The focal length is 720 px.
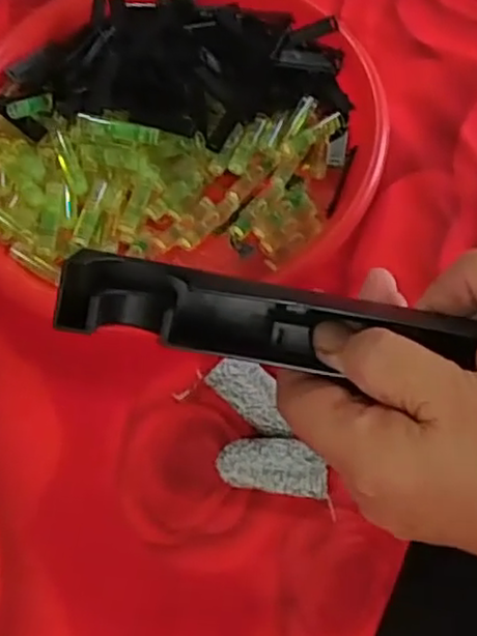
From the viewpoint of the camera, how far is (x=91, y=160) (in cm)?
41.2

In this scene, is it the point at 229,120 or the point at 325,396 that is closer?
the point at 325,396

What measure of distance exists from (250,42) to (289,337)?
24.1 centimetres

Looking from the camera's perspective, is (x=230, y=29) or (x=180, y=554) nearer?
(x=180, y=554)

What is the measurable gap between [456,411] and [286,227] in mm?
197

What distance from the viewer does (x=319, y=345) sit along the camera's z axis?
26.4 cm

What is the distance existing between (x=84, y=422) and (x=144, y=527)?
6.0cm

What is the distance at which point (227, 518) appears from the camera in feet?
1.162

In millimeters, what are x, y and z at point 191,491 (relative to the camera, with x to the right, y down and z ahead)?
(-22, 82, 362)

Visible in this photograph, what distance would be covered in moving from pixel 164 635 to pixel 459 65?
0.366 metres

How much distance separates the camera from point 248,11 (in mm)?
452

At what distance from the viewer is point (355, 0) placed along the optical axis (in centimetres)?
47.1

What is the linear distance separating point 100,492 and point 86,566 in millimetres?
32

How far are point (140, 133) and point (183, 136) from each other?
24 mm

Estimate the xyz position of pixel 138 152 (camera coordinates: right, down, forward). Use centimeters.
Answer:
(-5.7, -9.6, 41.0)

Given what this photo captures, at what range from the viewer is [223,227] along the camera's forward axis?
0.414m

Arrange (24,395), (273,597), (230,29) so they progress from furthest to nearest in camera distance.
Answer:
(230,29) > (24,395) > (273,597)

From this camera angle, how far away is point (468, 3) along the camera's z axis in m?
0.466

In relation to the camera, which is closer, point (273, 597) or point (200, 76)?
point (273, 597)

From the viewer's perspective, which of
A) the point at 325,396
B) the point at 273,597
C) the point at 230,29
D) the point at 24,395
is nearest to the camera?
the point at 325,396

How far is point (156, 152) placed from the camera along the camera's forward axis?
415 mm

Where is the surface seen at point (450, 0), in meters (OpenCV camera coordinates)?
(0.148, -0.222, 0.469)

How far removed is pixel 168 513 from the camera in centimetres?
35.9
